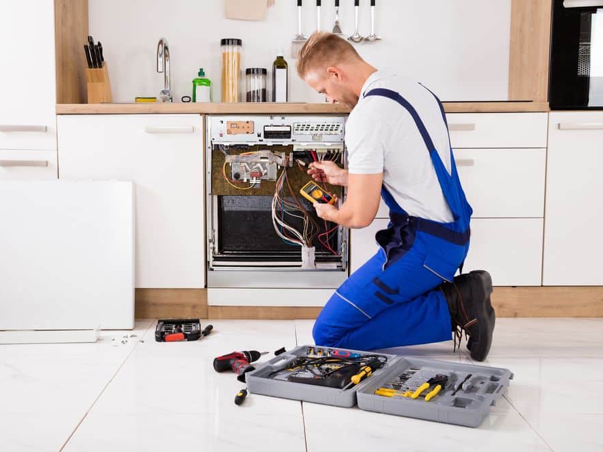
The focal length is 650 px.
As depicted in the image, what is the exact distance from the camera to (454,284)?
2.23 m

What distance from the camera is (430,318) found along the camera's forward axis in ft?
7.24

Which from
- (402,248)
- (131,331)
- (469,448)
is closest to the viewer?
(469,448)

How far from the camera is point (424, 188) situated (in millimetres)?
2102

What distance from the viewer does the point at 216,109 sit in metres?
2.72

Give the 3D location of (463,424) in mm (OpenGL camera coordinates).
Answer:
(391, -480, -1574)

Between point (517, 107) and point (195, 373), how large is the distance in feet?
5.67

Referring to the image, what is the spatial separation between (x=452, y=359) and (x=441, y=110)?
33.5 inches

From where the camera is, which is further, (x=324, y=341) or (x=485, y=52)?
(x=485, y=52)

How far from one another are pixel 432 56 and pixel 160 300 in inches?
71.7

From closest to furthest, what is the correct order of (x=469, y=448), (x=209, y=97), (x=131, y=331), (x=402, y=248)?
(x=469, y=448) < (x=402, y=248) < (x=131, y=331) < (x=209, y=97)

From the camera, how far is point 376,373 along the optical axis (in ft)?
6.03

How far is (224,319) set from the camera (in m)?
2.80

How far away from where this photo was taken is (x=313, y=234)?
289cm

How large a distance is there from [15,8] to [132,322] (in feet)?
4.60

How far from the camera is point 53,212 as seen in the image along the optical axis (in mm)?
2630

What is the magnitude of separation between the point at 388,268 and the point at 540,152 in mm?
1040

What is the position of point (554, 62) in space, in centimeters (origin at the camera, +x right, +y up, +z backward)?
(109, 70, -281)

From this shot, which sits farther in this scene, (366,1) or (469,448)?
(366,1)

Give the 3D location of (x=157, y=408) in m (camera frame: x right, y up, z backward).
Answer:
(-0.38, -0.48, -1.69)

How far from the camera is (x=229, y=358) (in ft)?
6.64

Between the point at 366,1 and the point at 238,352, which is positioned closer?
the point at 238,352

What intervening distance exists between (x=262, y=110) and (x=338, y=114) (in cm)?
33
